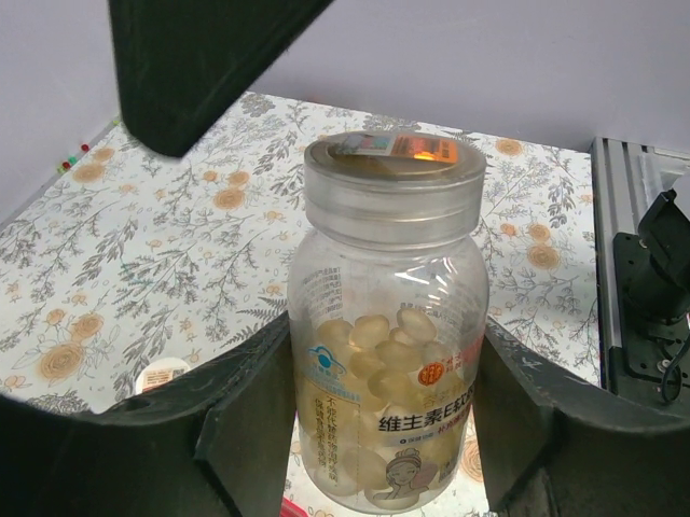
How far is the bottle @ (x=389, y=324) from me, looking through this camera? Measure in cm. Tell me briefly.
The bottle @ (x=389, y=324) is at a depth of 9.7 cm.
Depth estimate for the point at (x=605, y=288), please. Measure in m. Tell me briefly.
The distance between the lens and the point at (x=605, y=288) is 0.507 m.
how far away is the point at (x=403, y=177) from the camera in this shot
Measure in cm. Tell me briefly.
The distance between the lens and the point at (x=403, y=177) is 8.8 cm.
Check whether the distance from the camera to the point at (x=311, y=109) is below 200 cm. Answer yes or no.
yes
